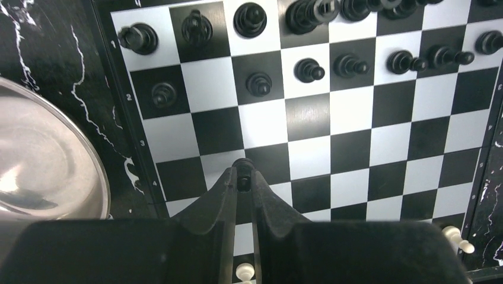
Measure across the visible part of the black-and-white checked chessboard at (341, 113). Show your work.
Actual span ≈ 25.9 cm
Edge pixels: (137, 113), (489, 113)
Span in the image = 489 - 137 = 352 px
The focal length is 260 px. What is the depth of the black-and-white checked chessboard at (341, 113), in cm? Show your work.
Depth = focal length * actual span / span in the image = 260 * 25.9 / 352 = 19.1 cm
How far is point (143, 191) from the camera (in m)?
0.189
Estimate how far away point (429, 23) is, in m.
0.166
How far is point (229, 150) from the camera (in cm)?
18.3
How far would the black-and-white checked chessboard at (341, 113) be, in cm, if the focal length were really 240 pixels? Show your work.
Depth = focal length * actual span / span in the image = 240 * 25.9 / 352 = 17.7 cm
